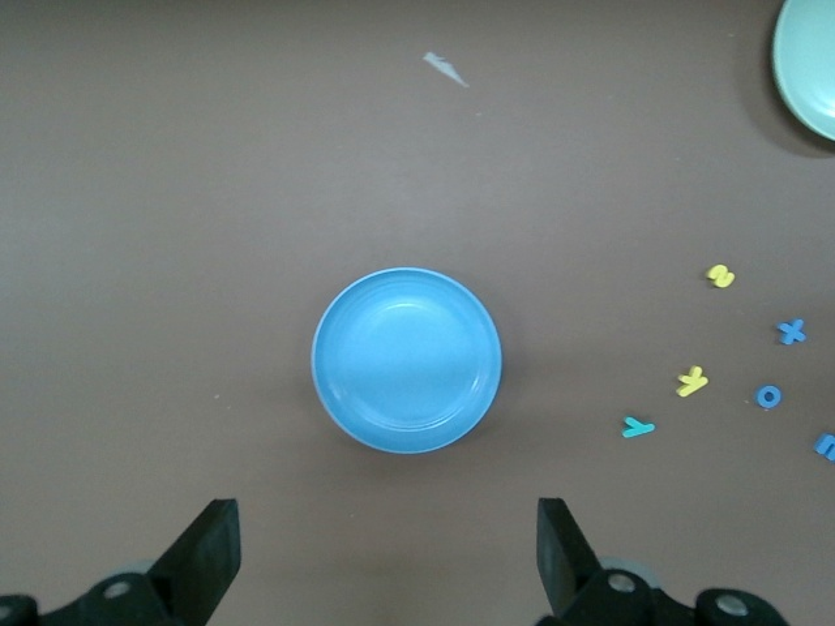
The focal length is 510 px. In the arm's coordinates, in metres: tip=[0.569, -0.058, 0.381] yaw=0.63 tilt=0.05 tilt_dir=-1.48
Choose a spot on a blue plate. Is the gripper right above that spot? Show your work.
Blue plate: at (407, 351)
Going straight down, the gripper lands at: (421, 331)
Gap right in the image ≈ -0.015 m
Gap up in the image ≈ -0.022 m
Image right, in the arm's axes = (cos(yaw), sin(yaw)) = (cos(0.63), sin(0.63)) = (0.808, 0.589)
Image up, in the arm's axes = (-sin(yaw), cos(yaw)) = (-0.589, 0.808)
Move = gap right × image right + gap up × image up = -0.015 × (0.808, 0.589) + (-0.022) × (-0.589, 0.808) = (0.001, -0.027) m
New position = tip + move = (0.569, -0.058) + (0.001, -0.027) = (0.570, -0.085) m
Length of the move = √(0.001² + (-0.027)²) = 0.027 m
Lined up (within 0.02 m)? 0.027 ≥ 0.02, so no
